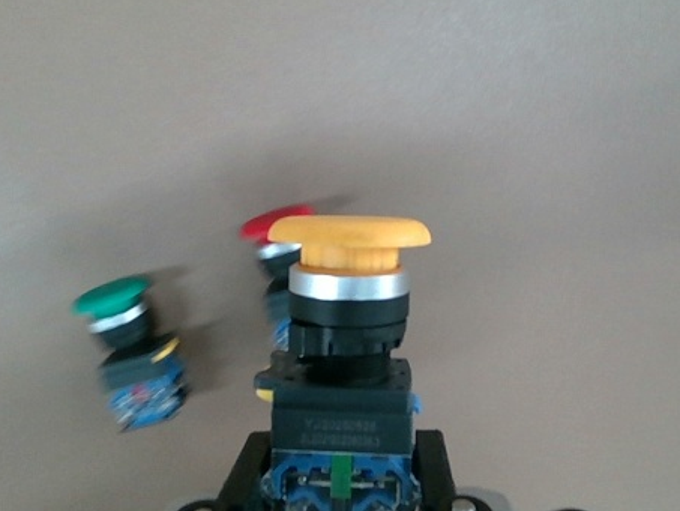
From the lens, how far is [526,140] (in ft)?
1.009

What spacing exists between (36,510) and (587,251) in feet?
1.229

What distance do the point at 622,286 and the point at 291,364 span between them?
24.7cm

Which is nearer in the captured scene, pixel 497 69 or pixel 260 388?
pixel 260 388

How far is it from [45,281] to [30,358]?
50 millimetres

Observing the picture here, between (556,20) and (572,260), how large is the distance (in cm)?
13.0

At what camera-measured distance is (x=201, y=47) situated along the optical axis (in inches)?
12.08

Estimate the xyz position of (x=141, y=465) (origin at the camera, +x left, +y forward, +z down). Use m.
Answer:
(0.122, 0.369, 0.130)

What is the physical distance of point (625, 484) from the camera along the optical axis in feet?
1.164

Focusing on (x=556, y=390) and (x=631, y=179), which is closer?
(x=631, y=179)

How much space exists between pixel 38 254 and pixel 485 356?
0.864ft

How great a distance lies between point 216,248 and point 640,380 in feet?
0.861

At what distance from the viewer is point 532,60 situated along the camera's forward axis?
0.976 feet

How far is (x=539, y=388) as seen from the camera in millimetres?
342

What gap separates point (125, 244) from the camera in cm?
33.6

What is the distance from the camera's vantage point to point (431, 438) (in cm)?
15.1

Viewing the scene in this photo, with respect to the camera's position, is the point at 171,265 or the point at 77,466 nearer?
the point at 171,265

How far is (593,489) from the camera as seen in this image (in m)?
0.357

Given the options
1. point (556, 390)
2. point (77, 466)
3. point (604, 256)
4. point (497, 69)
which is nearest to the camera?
point (497, 69)

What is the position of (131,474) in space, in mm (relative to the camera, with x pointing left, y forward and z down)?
(129, 371, 136)

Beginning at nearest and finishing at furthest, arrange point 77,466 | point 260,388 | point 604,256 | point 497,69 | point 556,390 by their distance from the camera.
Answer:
point 260,388, point 497,69, point 604,256, point 556,390, point 77,466

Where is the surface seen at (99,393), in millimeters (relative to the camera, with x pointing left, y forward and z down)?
(143, 359, 82)

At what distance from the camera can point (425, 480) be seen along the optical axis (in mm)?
131
